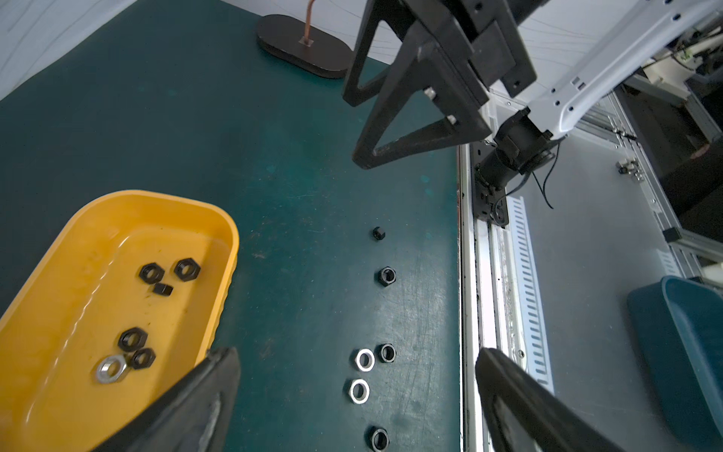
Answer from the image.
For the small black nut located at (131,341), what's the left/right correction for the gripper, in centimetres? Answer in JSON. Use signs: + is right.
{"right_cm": -24.5}
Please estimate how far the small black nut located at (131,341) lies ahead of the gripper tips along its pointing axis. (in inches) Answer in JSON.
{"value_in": 5.0}
